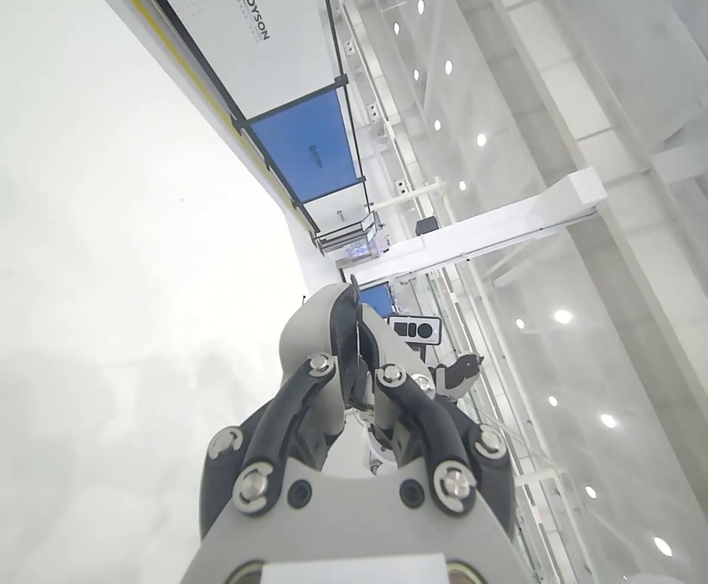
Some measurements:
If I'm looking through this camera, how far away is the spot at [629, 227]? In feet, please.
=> 7.3 ft
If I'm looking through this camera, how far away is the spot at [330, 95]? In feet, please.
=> 7.3 ft
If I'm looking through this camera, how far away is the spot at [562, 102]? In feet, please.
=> 8.2 ft
